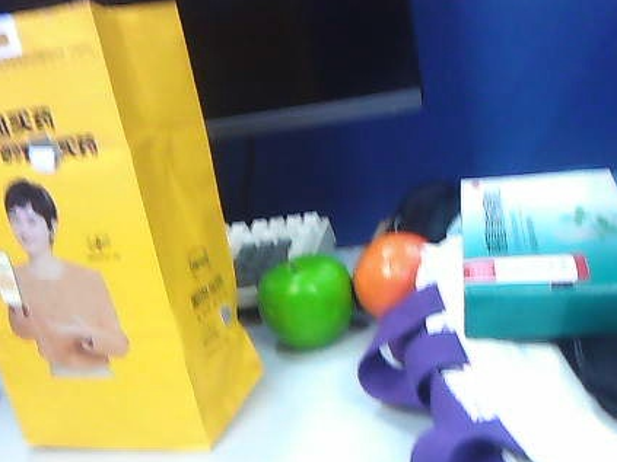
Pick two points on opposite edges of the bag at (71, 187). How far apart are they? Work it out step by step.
Actual size ≈ 27.5 cm
Opposite edges: (30, 12), (132, 448)
Size in the image = √((132 - 30)² + (448 - 12)²) = 448 px
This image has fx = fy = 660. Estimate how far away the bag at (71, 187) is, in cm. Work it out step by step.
Distance from the camera = focal length × actual size / size in the image = 660 × 27.5 / 448 = 40.5 cm
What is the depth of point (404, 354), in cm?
41.3
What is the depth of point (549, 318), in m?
0.377
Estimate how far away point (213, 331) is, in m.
0.450
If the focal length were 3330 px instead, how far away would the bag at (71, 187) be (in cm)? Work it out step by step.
Distance from the camera = focal length × actual size / size in the image = 3330 × 27.5 / 448 = 204.4 cm
